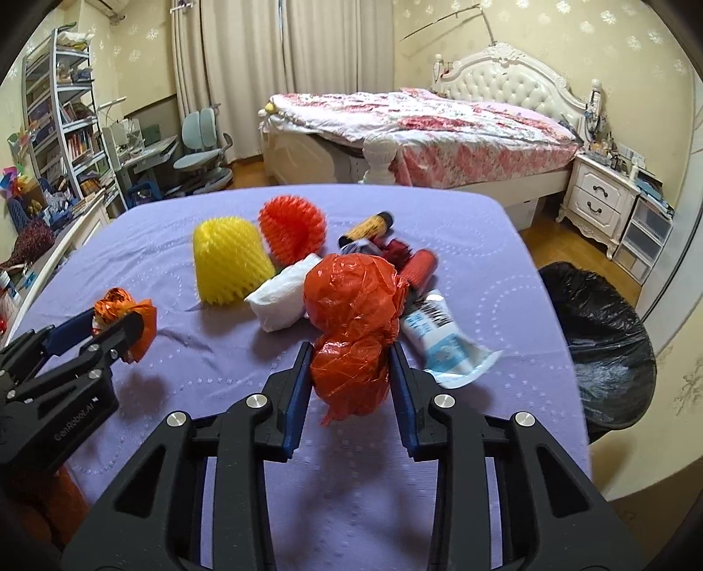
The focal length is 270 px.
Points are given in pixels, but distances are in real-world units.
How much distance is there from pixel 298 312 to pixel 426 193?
0.268m

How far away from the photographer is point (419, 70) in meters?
2.524

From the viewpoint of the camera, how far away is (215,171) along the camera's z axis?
2211mm

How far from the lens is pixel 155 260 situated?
28.4cm

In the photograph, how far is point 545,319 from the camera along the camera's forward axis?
18.3 centimetres

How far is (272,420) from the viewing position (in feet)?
0.230

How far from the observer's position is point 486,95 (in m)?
1.896

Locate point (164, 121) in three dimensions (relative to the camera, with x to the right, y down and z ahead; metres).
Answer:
(-1.928, -1.663, 1.903)

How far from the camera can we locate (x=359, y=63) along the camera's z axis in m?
2.381

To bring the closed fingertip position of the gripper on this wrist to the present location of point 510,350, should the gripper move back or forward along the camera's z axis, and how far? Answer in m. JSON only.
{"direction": "forward", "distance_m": 0.038}

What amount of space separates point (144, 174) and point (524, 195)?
2982 millimetres

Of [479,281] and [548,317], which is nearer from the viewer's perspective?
[548,317]

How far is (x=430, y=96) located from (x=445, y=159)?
1.894m

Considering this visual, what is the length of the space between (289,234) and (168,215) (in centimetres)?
32.7

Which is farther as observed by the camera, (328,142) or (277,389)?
(328,142)

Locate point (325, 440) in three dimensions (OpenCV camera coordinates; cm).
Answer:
(-1.5, 8.9, 13.5)

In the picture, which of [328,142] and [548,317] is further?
[328,142]

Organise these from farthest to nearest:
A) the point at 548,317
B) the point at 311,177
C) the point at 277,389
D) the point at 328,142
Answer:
the point at 311,177, the point at 328,142, the point at 548,317, the point at 277,389

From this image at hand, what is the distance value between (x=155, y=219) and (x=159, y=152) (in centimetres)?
177.3

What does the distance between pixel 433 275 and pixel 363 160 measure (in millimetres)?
683

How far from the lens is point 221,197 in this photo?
411 mm

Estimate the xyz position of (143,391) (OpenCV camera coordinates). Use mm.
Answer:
(-164, 85, 153)

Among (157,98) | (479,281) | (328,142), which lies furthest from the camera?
(157,98)

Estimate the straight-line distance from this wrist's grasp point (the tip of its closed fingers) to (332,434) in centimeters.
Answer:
5.2

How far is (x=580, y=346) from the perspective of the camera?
32.4 cm

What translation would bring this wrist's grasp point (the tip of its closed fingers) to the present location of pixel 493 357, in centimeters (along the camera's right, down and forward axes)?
(8.0, 0.6, 0.7)

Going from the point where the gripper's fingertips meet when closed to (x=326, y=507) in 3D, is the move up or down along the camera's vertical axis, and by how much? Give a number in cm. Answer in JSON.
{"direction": "down", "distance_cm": 8.1}
